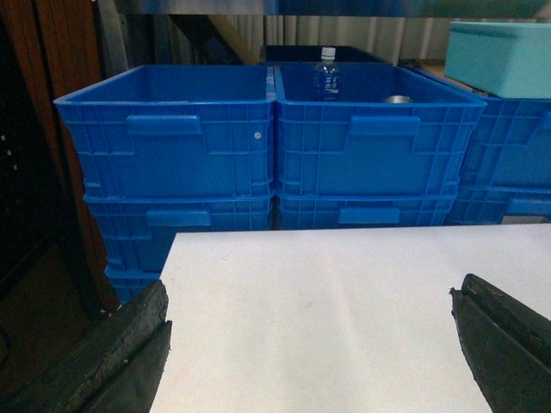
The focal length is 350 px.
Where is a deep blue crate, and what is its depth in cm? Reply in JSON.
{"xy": [159, 131], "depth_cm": 49.2}
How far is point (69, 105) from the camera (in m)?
0.480
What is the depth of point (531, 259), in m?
0.530
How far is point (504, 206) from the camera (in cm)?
64.0
